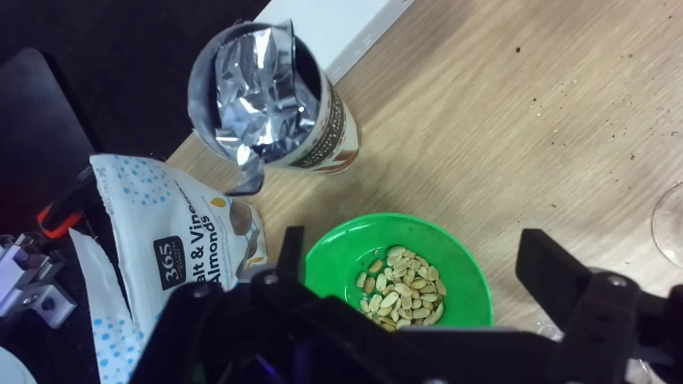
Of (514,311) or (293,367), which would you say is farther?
(514,311)

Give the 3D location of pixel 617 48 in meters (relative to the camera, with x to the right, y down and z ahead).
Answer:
(0.237, -0.126, 0.338)

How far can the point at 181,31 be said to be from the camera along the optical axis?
3.668ft

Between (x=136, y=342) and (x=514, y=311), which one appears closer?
(x=136, y=342)

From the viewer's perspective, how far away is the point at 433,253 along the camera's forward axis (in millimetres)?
352

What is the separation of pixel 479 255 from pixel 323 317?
0.300 meters

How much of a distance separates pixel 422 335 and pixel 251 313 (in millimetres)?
48

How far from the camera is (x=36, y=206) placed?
0.417m

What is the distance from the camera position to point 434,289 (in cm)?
36.6

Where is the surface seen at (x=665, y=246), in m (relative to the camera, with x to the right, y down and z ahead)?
(0.278, 0.045, 0.337)

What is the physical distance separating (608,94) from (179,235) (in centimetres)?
36.9

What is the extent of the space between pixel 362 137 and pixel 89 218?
0.919 feet

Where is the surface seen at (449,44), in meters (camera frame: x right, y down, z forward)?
(0.098, -0.137, 0.358)

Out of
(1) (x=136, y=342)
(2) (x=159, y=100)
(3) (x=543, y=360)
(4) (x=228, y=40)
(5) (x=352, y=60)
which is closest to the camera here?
(3) (x=543, y=360)

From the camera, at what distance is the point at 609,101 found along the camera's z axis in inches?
13.41

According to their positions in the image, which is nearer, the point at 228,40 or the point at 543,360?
the point at 543,360

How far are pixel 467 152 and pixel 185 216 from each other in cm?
24.6

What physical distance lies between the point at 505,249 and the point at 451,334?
288 mm

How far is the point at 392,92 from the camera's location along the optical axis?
0.367 metres

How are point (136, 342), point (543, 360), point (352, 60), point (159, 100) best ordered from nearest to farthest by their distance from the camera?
point (543, 360)
point (136, 342)
point (352, 60)
point (159, 100)

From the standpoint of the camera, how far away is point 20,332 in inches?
14.39

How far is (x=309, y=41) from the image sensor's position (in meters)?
0.320

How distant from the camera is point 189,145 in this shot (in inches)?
15.65
